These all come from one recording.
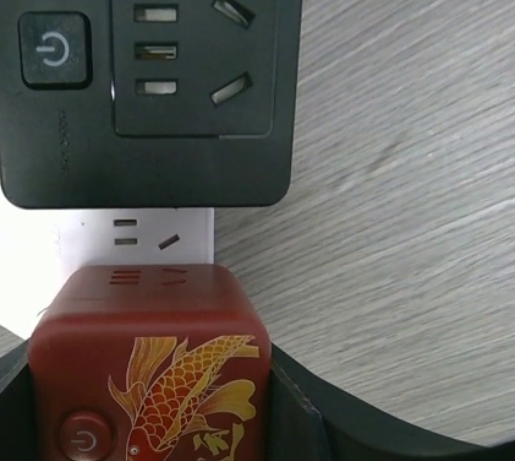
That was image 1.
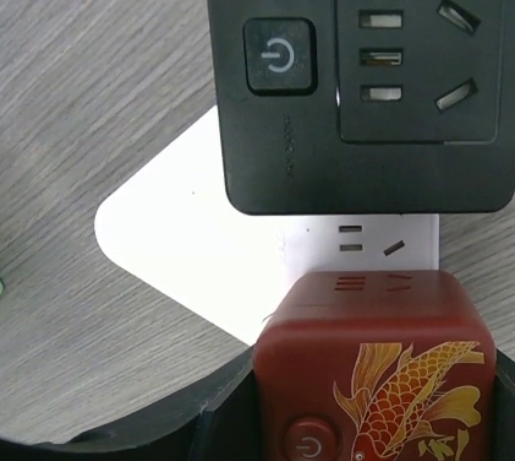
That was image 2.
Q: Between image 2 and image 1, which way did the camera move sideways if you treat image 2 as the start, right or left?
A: Right
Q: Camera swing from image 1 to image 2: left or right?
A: Left
